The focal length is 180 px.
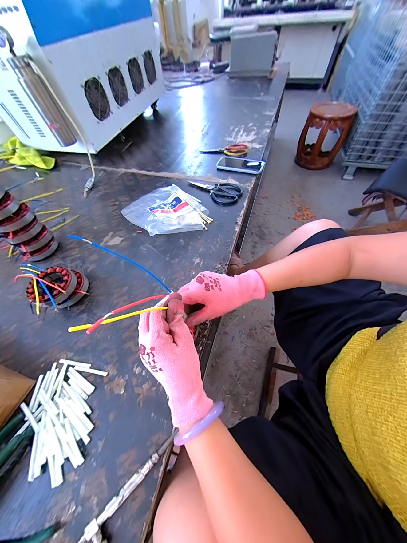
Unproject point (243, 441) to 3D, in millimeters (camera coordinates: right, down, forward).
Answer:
(71, 300, 321)

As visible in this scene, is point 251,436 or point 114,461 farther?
point 251,436

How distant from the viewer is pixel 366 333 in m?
0.347

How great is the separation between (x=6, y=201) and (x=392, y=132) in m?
1.973

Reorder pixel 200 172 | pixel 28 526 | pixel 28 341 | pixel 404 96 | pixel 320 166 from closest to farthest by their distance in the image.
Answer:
pixel 28 526 < pixel 28 341 < pixel 200 172 < pixel 404 96 < pixel 320 166

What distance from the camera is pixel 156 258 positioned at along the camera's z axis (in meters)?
0.474

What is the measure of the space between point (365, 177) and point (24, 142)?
2107mm

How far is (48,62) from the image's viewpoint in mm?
544

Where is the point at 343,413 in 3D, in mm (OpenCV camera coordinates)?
(227, 231, 296)

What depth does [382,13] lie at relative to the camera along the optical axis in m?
1.313

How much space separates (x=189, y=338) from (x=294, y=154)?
78.83 inches

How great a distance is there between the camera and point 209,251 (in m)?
0.474

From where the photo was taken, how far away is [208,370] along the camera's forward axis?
819 mm

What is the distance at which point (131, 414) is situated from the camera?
29.5 cm

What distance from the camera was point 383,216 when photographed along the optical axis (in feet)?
3.605

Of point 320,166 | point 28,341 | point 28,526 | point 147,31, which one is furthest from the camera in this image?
point 320,166

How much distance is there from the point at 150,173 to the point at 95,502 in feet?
2.716

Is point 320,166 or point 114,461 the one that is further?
point 320,166

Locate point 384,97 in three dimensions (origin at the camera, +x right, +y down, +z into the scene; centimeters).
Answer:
(106.4, -102.6, 107.2)

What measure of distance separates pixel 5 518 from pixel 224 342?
743mm

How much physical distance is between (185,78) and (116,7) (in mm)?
754

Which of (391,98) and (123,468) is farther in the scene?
(391,98)

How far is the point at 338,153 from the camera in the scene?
56.26 inches
